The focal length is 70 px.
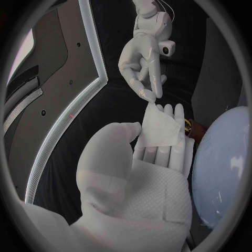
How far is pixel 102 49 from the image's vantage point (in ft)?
3.529

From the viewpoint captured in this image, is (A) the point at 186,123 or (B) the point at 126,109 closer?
(A) the point at 186,123

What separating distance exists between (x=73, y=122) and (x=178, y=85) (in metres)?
1.890

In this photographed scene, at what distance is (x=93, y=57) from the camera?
1033 millimetres

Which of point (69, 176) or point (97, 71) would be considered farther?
point (97, 71)

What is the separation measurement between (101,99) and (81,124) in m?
0.518

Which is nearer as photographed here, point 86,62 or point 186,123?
point 186,123

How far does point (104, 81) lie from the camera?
1.468 metres

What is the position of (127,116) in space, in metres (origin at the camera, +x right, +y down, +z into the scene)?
(0.011, -0.106, 0.949)

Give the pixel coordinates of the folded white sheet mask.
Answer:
[160, 129]

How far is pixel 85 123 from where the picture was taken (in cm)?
106.8

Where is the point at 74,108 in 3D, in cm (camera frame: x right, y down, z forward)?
(-98.4, -26.9, 111.3)

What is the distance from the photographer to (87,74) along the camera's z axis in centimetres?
108.7

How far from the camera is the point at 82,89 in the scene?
1119mm

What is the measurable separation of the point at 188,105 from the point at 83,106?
177.7 centimetres

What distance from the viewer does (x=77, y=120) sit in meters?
1.143

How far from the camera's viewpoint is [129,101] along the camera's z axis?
1066mm

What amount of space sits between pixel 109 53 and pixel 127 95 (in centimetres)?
80.9
